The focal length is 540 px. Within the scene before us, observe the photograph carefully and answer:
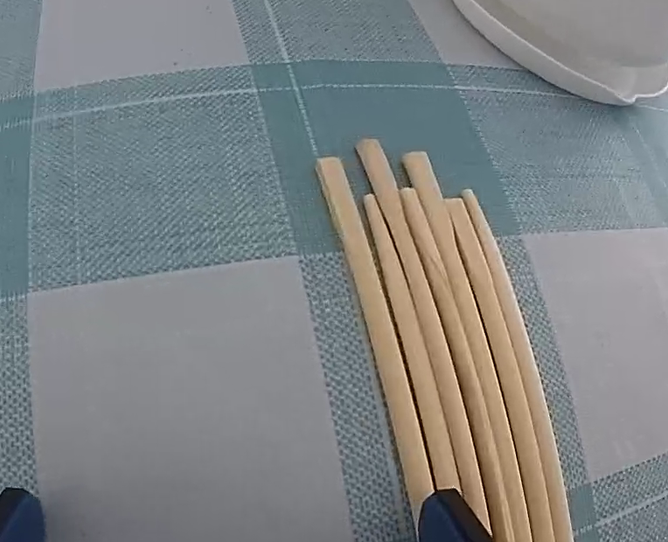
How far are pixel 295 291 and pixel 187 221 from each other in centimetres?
3.4

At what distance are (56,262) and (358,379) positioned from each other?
82 millimetres

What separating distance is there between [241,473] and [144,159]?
3.51 inches

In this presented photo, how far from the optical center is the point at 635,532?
0.13 m

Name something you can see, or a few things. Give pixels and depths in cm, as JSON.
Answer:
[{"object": "teal checked tablecloth", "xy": [141, 198], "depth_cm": 13.7}]

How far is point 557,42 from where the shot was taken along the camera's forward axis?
0.571 ft

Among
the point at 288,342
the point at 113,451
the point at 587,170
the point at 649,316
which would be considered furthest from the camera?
the point at 587,170

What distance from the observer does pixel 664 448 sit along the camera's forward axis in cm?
14.1

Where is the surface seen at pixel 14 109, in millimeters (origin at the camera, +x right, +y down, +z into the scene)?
(-96, -55, 142)

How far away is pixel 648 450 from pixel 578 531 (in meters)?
0.04

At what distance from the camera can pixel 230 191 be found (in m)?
0.14

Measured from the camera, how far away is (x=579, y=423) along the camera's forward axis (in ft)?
0.45

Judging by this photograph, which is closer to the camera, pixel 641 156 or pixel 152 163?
pixel 152 163

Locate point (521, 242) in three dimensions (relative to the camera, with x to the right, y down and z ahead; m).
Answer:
(0.058, -0.010, 0.158)

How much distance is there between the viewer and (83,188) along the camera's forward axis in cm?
13.5

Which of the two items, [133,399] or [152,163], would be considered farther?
[152,163]

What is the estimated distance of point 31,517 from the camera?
0.09 meters

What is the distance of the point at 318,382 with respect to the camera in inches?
4.99
